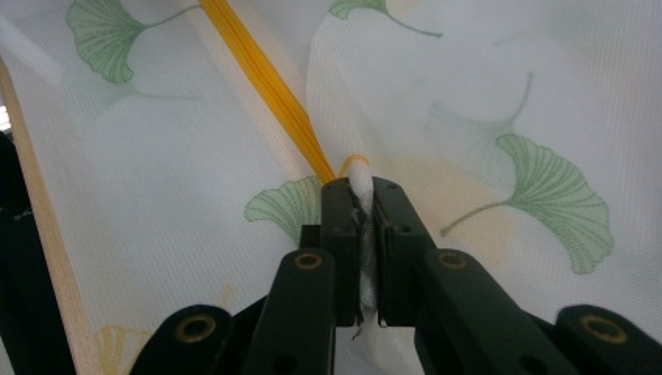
Could you check which is nearer to the camera, the cloth at (361, 188) or point (505, 142)? cloth at (361, 188)
Point (320, 283) is how far from the cloth at (361, 188), in metres? Digits only. 0.037
Say whether point (320, 283) is located less than 0.03 metres from the camera that shot this. Yes or no? no
Find the depth of point (464, 285). I need it in metres. Digits only. 0.064
depth of point (258, 30)
I need it in metres. Digits only. 0.158
Report the point-to-point distance between point (640, 147) and point (464, 285). I need it in metres. Digits only. 0.124
